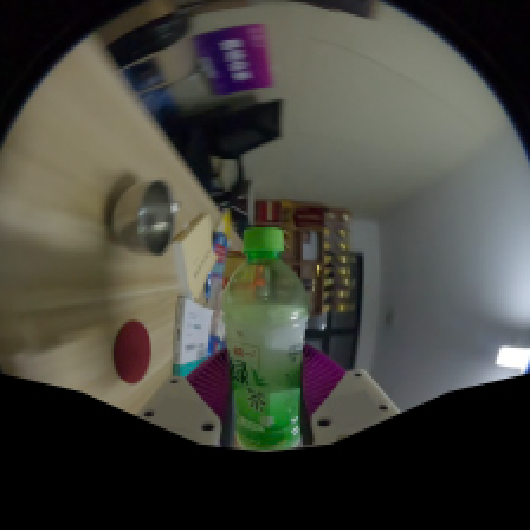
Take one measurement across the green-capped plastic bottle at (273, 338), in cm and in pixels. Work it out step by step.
Physical span ≈ 4.1 cm
Edges: (228, 338), (304, 338)
Span in pixels = 304 - 228 = 76 px
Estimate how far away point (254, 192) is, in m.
2.947
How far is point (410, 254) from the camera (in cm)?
247.4
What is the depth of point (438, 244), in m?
1.827
